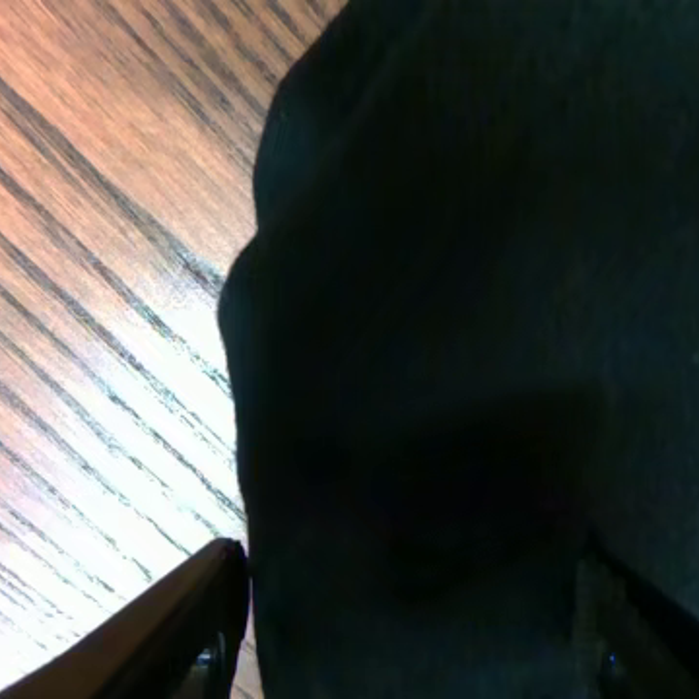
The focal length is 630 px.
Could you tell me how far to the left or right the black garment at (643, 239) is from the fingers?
30 millimetres right

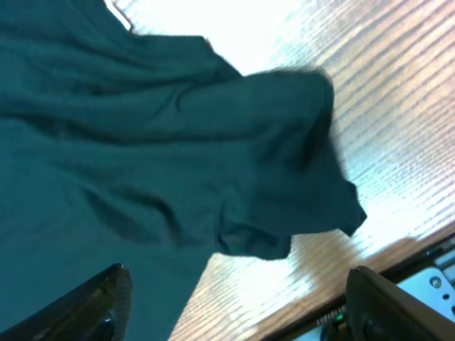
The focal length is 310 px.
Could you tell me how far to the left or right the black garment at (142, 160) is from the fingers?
92 millimetres left

